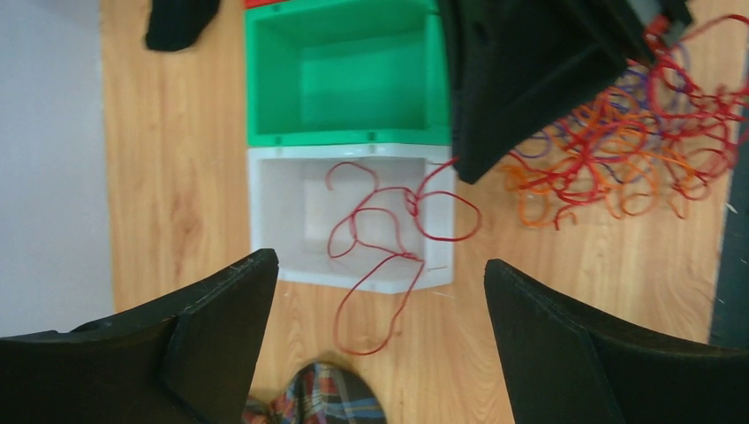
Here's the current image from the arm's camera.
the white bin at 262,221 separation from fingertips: 23.2 cm
